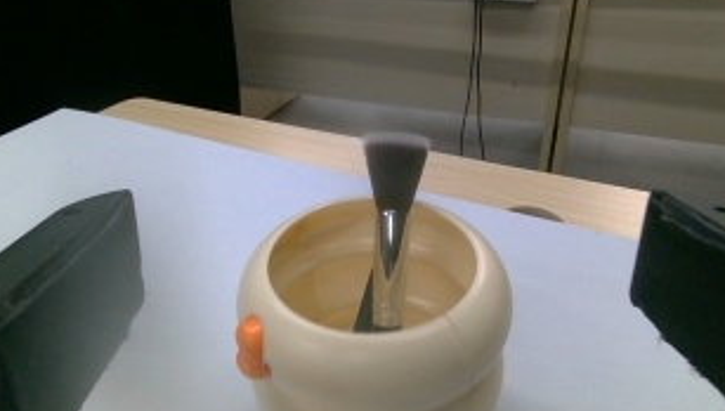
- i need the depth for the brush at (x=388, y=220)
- Around 20.1 centimetres
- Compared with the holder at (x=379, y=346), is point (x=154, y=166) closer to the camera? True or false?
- False
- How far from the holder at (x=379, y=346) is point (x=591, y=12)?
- Around 136.2 centimetres
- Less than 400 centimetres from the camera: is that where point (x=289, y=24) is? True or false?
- True
